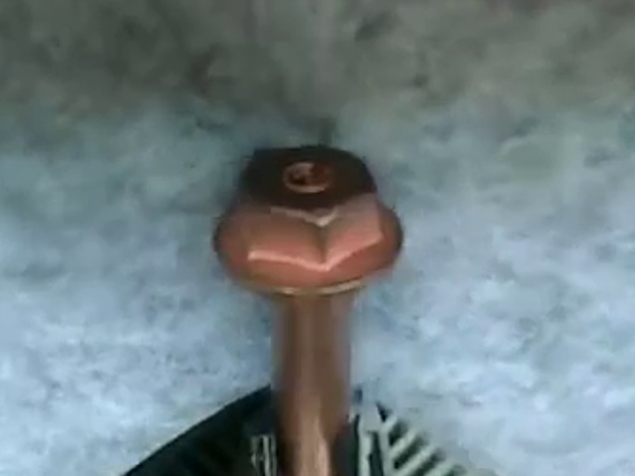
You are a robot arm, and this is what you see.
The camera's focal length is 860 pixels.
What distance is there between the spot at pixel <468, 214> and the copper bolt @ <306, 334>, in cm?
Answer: 2.2 centimeters
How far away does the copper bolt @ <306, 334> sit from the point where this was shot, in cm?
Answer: 9.6 centimeters
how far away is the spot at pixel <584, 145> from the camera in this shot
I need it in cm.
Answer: 8.5 centimeters
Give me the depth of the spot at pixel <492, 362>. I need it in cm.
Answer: 10.2 centimeters
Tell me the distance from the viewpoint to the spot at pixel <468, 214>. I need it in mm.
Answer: 91 millimeters
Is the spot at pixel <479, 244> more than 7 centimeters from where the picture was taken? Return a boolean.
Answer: True
